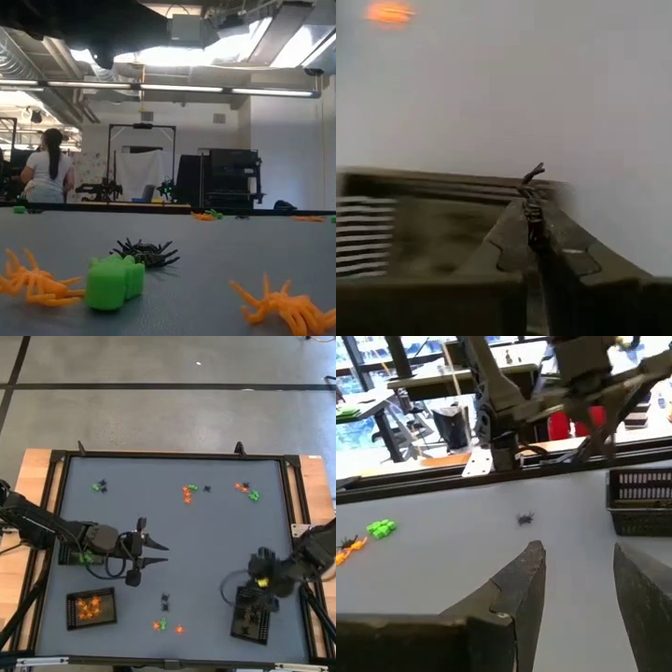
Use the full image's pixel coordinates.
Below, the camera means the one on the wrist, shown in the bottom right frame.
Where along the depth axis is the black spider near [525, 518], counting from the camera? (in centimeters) 46.8cm
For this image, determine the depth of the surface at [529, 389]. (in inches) 35.4in
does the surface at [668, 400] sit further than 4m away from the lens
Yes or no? no
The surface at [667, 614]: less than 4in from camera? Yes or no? yes
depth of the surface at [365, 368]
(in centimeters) 301.7cm
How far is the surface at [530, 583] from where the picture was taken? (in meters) 0.074m
